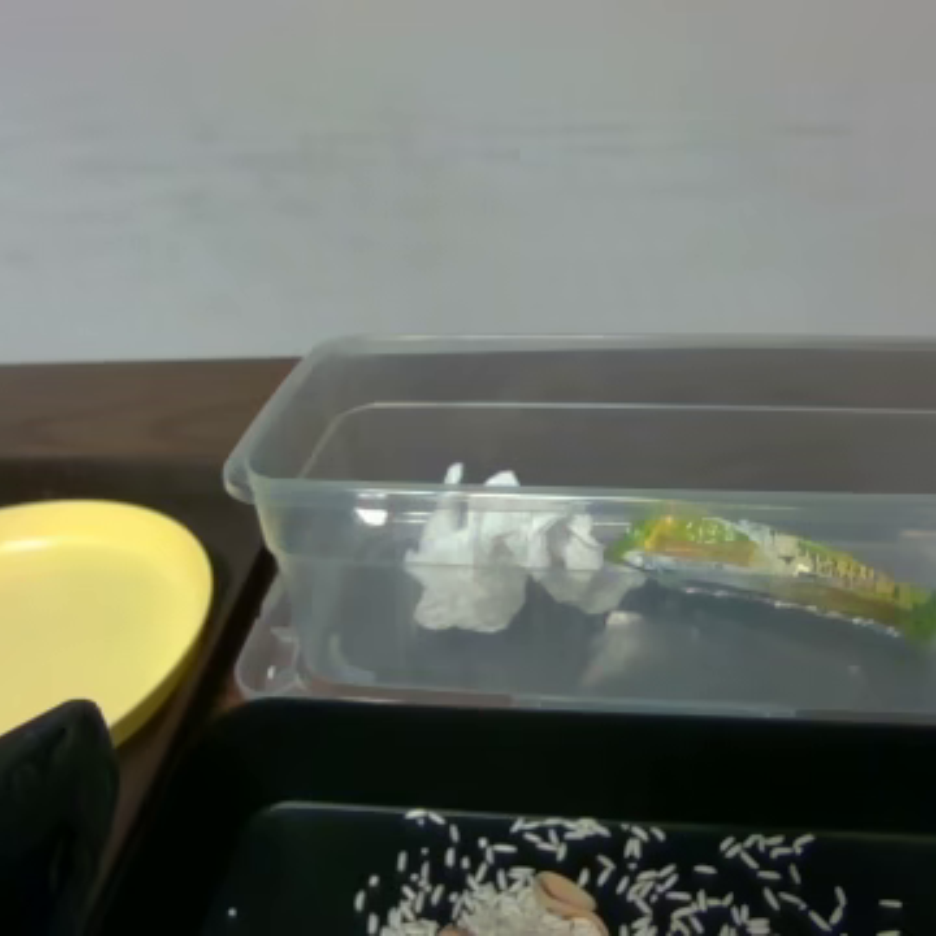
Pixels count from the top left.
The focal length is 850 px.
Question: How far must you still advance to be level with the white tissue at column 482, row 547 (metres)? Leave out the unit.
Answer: 0.176

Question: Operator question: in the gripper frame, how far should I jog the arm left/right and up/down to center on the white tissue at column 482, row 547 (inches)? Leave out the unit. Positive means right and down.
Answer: -0.4, 2.9

